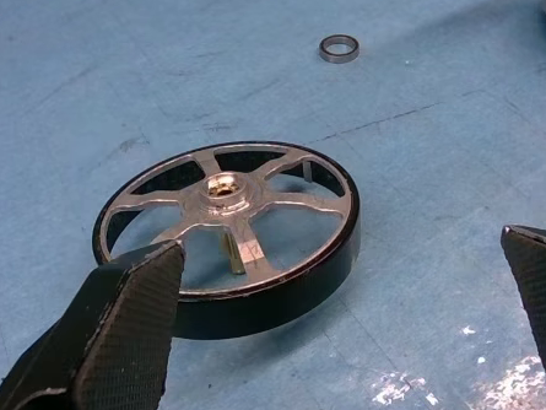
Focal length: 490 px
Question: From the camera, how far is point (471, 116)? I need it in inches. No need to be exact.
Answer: 8

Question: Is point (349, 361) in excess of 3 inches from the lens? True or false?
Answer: True.

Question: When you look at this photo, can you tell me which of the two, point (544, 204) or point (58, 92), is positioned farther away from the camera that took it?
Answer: point (58, 92)

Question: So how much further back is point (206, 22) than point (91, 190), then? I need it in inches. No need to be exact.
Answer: 3

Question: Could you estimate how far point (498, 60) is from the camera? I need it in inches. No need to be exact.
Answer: 9

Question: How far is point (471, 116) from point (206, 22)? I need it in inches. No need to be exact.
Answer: 6

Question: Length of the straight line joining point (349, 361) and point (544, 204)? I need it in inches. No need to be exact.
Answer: 4

